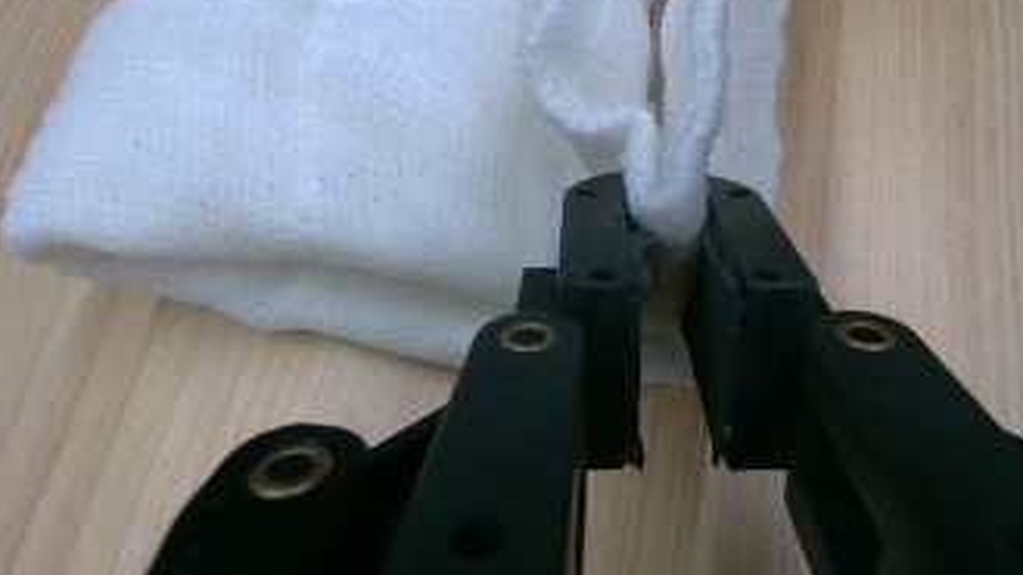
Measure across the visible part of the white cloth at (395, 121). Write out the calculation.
True size ≈ 12.6 cm
Endpoints: (45, 121), (772, 121)
Apparent size = 772 - 45 = 727 px
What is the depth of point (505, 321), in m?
0.08
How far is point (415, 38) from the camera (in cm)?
11.4
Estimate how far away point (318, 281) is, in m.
0.12
